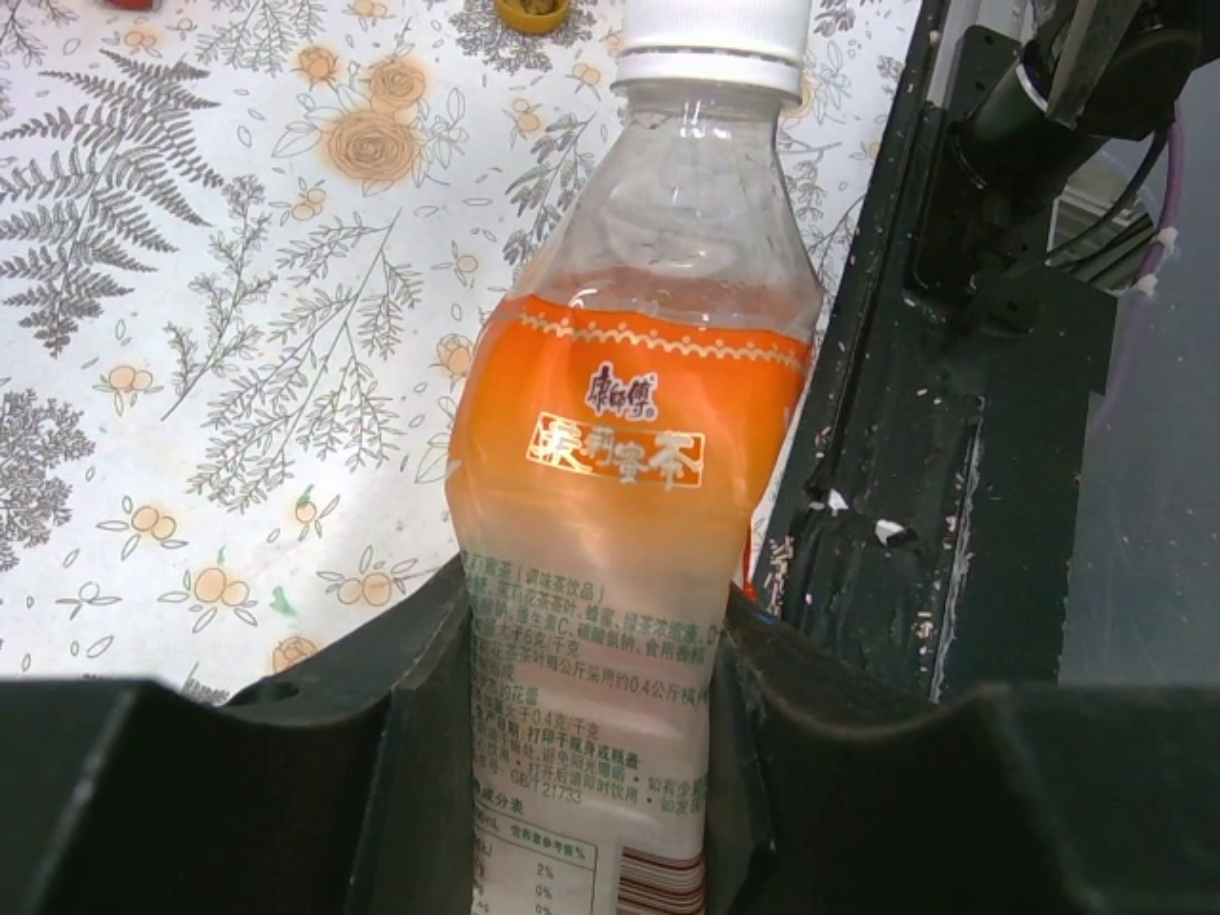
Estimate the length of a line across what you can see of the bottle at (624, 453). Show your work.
Actual size ≈ 4.4 cm
Opposite edges: (456, 421), (767, 481)
Apparent size = √((767 - 456)² + (481 - 421)²) = 317 px
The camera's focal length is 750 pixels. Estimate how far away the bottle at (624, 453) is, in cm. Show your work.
Depth = focal length × actual size / apparent size = 750 × 4.4 / 317 = 10.4 cm
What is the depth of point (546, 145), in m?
0.370
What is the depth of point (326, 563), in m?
0.288
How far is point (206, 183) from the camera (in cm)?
33.3
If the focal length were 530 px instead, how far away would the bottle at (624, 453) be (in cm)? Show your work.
Depth = focal length × actual size / apparent size = 530 × 4.4 / 317 = 7.4 cm
